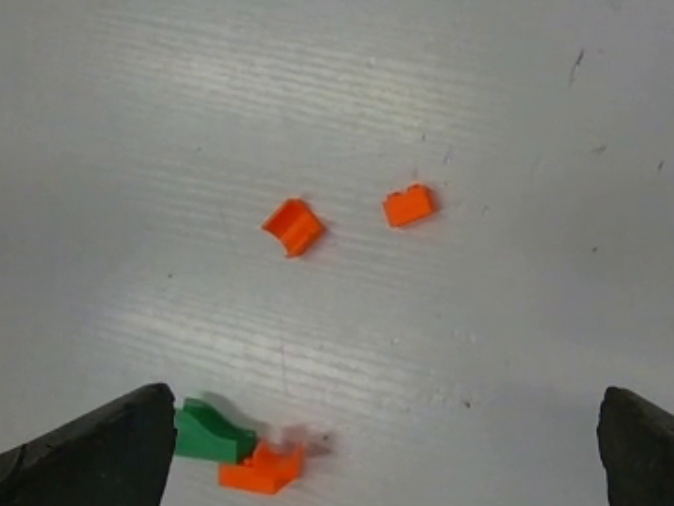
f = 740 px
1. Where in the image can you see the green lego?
x=214, y=433
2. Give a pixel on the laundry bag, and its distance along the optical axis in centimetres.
I can't find the laundry bag in this picture.
